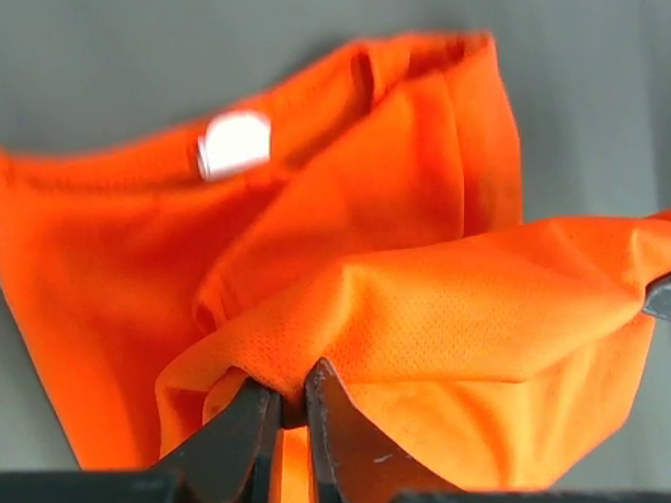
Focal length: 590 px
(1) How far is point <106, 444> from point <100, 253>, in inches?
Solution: 2.5 inches
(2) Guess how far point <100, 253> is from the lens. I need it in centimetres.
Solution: 18.3 centimetres
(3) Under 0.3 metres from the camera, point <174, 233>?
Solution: yes
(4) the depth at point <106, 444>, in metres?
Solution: 0.186 metres
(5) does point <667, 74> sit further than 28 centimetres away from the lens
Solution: yes
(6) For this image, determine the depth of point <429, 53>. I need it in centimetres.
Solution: 26.2 centimetres
